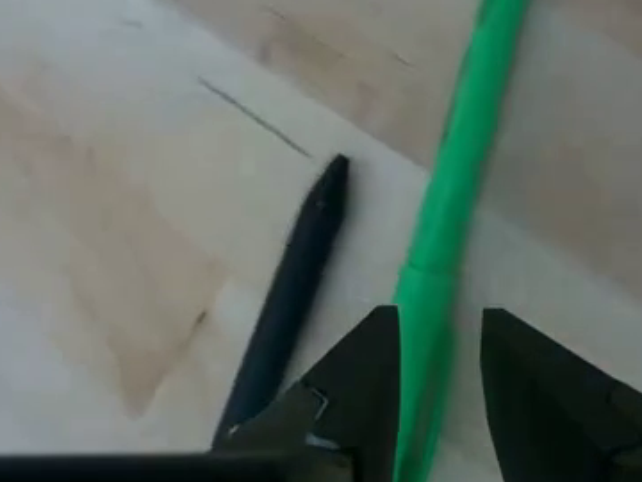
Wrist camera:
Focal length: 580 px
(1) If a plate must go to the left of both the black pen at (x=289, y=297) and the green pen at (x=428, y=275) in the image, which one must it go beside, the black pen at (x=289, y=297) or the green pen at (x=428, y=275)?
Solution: the black pen
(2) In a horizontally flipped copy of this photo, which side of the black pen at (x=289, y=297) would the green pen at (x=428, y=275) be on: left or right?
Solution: left
